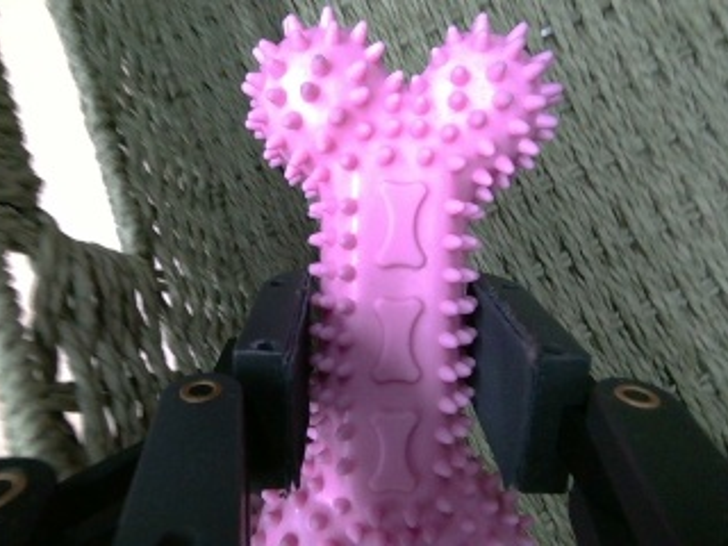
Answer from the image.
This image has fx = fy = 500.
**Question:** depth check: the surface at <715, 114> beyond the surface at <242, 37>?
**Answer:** no

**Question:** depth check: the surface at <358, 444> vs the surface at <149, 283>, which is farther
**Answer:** surface at <149, 283>

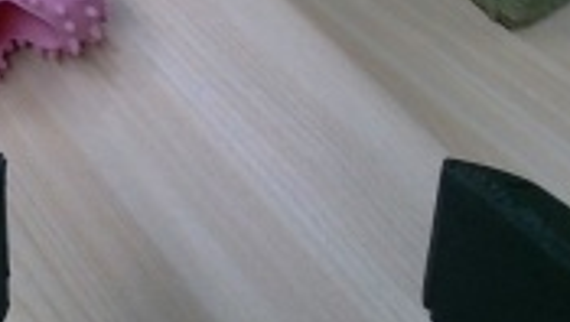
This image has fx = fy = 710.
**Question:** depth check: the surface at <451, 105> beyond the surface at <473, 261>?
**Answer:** yes

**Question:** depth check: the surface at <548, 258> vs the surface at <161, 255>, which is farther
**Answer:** surface at <161, 255>

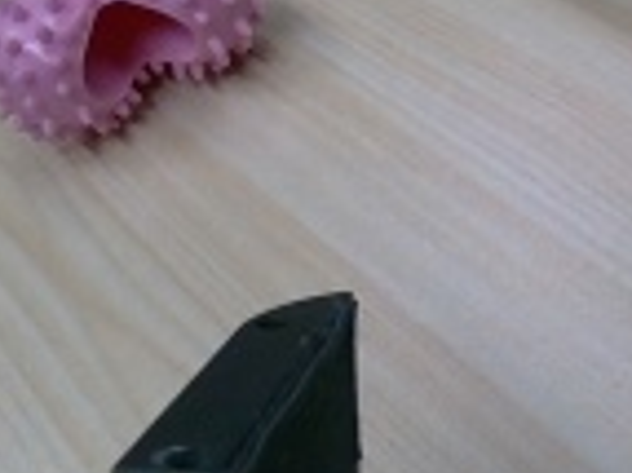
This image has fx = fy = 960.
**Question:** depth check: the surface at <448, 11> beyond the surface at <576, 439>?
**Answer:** yes

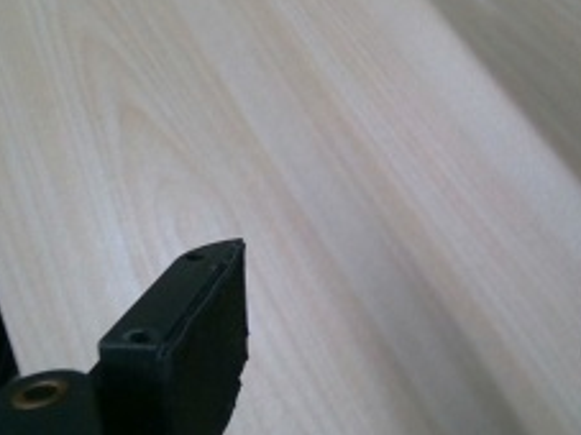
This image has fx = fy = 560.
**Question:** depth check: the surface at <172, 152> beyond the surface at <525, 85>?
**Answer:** yes

